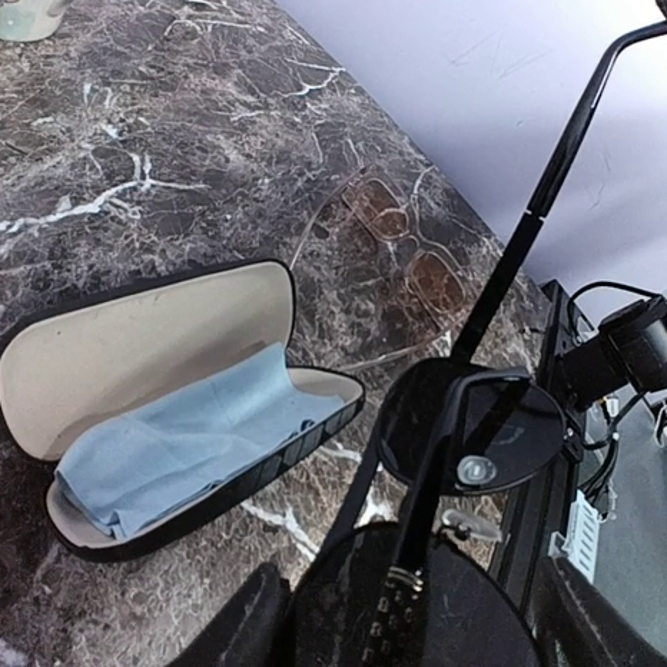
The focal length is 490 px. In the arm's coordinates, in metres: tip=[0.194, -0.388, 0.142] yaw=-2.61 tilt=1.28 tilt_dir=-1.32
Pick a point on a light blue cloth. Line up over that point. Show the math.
Light blue cloth: pixel (153, 458)
Going straight down, the gripper lands at: (416, 586)
Offset right in the picture ≈ -0.039 m
Offset up in the picture ≈ 0.053 m
Picture right, in the arm's axes = (cos(yaw), sin(yaw)) = (cos(-2.61), sin(-2.61)) = (-0.862, -0.507)
Picture up, in the arm's axes = (-sin(yaw), cos(yaw)) = (0.507, -0.862)
Move = offset right · picture right + offset up · picture up = -0.039 · (-0.862, -0.507) + 0.053 · (0.507, -0.862) = (0.060, -0.026) m
Target = tip + move = (0.194, -0.388) + (0.060, -0.026) = (0.254, -0.414) m
Distance to move = √(0.060² + (-0.026)²) = 0.065 m
Lined up before the move (within 0.02 m)? 0.065 ≥ 0.02, so no
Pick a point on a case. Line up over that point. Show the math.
Case: pixel (83, 362)
Going straight down, the gripper lands at: (416, 586)
Offset right in the picture ≈ -0.078 m
Offset up in the picture ≈ 0.077 m
Picture right, in the arm's axes = (cos(yaw), sin(yaw)) = (cos(-2.61), sin(-2.61)) = (-0.862, -0.507)
Picture up, in the arm's axes = (-sin(yaw), cos(yaw)) = (0.507, -0.862)
Move = offset right · picture right + offset up · picture up = -0.078 · (-0.862, -0.507) + 0.077 · (0.507, -0.862) = (0.106, -0.027) m
Target = tip + move = (0.194, -0.388) + (0.106, -0.027) = (0.300, -0.415) m
Distance to move = √(0.106² + (-0.027)²) = 0.109 m
Lined up before the move (within 0.02 m)? 0.109 ≥ 0.02, so no
